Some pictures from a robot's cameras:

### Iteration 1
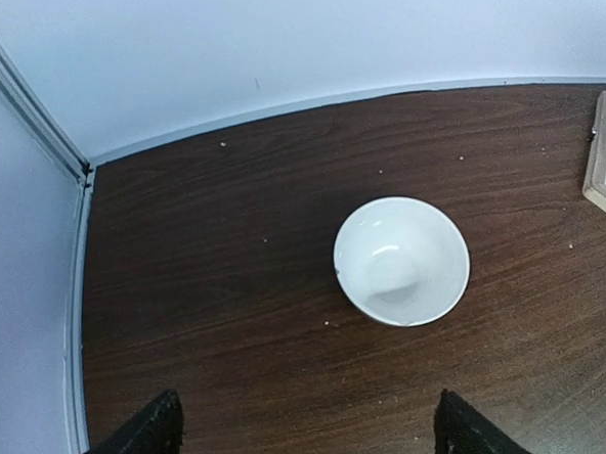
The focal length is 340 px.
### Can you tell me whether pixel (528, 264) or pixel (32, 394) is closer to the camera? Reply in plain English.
Of pixel (528, 264) and pixel (32, 394), nearest the camera position is pixel (32, 394).

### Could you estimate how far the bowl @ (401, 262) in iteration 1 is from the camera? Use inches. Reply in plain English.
The bowl @ (401, 262) in iteration 1 lies at roughly 12.8 inches from the camera.

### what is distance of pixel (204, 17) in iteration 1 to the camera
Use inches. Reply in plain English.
The depth of pixel (204, 17) in iteration 1 is 13.5 inches.


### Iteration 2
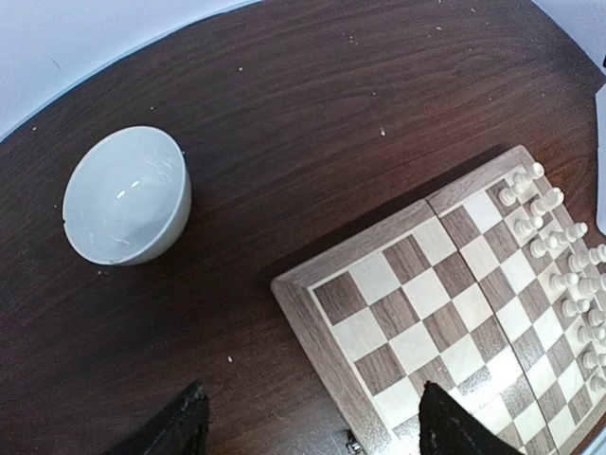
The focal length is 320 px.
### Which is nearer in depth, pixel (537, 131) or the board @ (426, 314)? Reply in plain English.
Looking at pixel (537, 131) and the board @ (426, 314), what sits nearer the lens is the board @ (426, 314).

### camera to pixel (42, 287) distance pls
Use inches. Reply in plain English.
Relative to the camera, pixel (42, 287) sits at a depth of 10.0 inches.


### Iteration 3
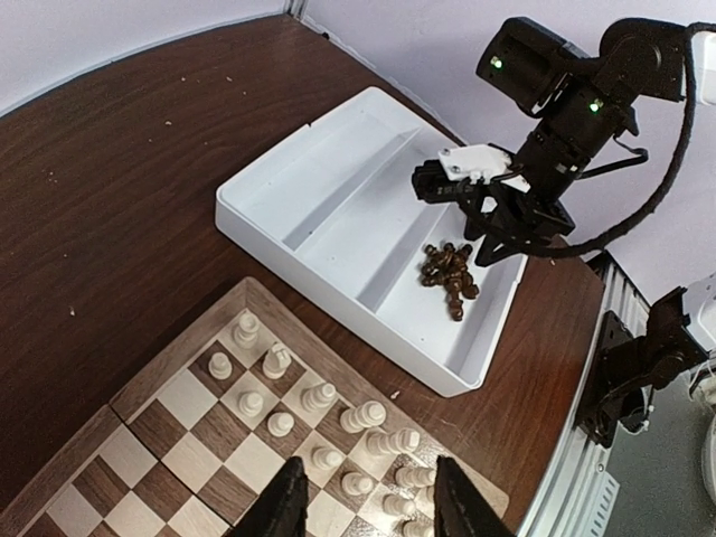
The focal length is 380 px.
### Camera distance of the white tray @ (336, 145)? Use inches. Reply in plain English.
The white tray @ (336, 145) appears at a camera distance of 16.1 inches.


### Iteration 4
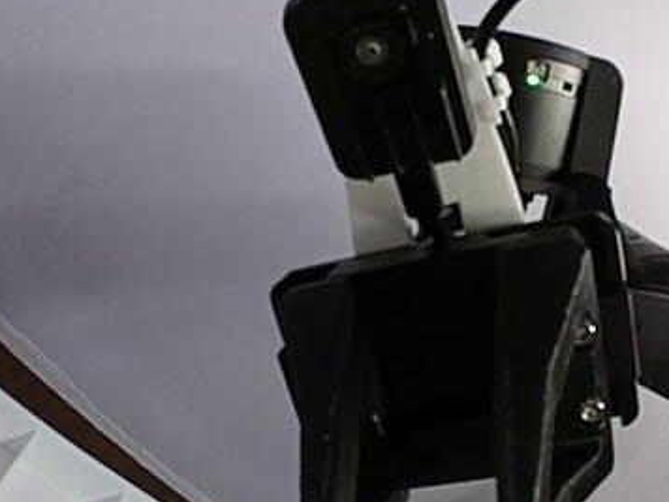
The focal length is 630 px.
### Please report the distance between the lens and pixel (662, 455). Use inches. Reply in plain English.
The distance between the lens and pixel (662, 455) is 22.1 inches.

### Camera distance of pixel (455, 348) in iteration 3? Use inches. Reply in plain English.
The range from the camera to pixel (455, 348) in iteration 3 is 13.6 inches.


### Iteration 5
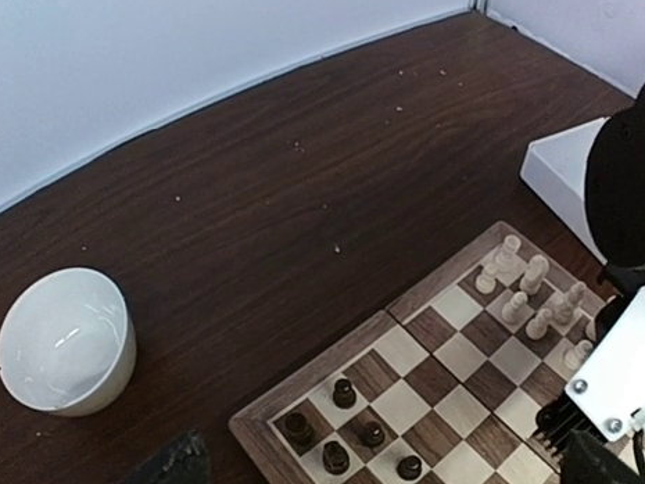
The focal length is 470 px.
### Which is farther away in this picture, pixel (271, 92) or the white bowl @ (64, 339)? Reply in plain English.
Out of pixel (271, 92) and the white bowl @ (64, 339), the one further from the camera is pixel (271, 92).


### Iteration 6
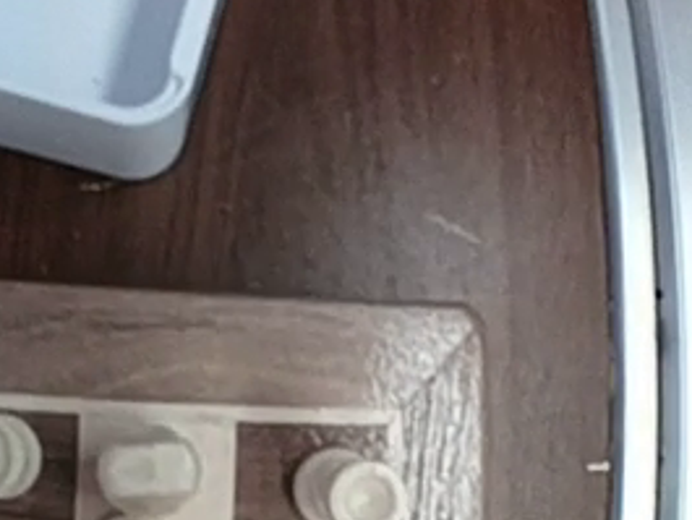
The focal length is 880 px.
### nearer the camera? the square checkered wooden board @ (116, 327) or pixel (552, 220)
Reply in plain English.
Of the square checkered wooden board @ (116, 327) and pixel (552, 220), the camera is closer to the square checkered wooden board @ (116, 327).

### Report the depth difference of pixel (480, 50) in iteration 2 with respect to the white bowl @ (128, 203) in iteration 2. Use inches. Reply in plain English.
The depth of pixel (480, 50) in iteration 2 exceeds that of the white bowl @ (128, 203) in iteration 2 by 3.5 inches.

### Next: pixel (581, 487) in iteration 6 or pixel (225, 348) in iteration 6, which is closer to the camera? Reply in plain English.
Of pixel (581, 487) in iteration 6 and pixel (225, 348) in iteration 6, the camera is closer to pixel (225, 348) in iteration 6.

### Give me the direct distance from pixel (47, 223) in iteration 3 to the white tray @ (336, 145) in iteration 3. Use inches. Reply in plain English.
As the crow flies, pixel (47, 223) in iteration 3 to the white tray @ (336, 145) in iteration 3 is 12.3 inches.

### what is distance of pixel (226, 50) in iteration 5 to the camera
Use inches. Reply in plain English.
The estimated depth of pixel (226, 50) in iteration 5 from the camera is 22.5 inches.

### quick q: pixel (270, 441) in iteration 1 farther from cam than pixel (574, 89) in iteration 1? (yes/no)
No.

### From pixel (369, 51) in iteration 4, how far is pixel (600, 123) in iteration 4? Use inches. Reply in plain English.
As the crow flies, pixel (369, 51) in iteration 4 to pixel (600, 123) in iteration 4 is 5.2 inches.

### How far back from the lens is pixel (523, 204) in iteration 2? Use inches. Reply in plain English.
The z-distance from the camera to pixel (523, 204) in iteration 2 is 10.0 inches.

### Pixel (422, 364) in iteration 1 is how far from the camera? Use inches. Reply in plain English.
The camera depth at pixel (422, 364) in iteration 1 is 11.5 inches.

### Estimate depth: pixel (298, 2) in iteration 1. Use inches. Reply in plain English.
Pixel (298, 2) in iteration 1 appears at a camera distance of 13.8 inches.

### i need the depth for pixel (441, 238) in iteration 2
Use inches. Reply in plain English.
The photo places pixel (441, 238) in iteration 2 at a depth of 9.6 inches.

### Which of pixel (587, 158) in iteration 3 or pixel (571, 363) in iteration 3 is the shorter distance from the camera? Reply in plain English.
Pixel (587, 158) in iteration 3 and pixel (571, 363) in iteration 3 differ in depth, and the closer of them is pixel (587, 158) in iteration 3.

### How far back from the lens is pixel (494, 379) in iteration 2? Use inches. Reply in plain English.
Along the camera's viewing axis, pixel (494, 379) in iteration 2 is 8.2 inches out.

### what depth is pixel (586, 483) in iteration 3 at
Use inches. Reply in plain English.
Pixel (586, 483) in iteration 3 lies at roughly 12.9 inches from the camera.

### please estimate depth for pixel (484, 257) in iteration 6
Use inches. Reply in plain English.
The camera sees pixel (484, 257) in iteration 6 at a depth of 8.5 inches.

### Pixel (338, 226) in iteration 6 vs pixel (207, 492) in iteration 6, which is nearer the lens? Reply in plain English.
For pixel (338, 226) in iteration 6 versus pixel (207, 492) in iteration 6, closer to the camera is pixel (207, 492) in iteration 6.

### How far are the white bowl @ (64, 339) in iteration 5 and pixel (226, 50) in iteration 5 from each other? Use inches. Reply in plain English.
A string stretched from the white bowl @ (64, 339) in iteration 5 to pixel (226, 50) in iteration 5 would measure 16.1 inches.

